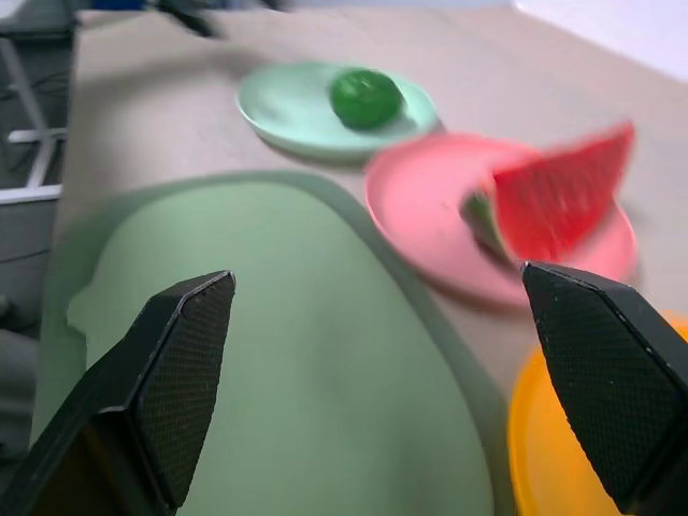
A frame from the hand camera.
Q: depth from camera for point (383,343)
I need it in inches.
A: Looks like 9.3 in.
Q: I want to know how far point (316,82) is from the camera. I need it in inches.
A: I'd say 18.5 in.
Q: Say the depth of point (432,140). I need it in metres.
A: 0.372 m, roughly.
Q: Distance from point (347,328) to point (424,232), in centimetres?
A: ~10.3 cm
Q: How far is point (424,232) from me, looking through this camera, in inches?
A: Maybe 12.1 in.
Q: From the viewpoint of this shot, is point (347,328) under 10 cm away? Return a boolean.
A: false
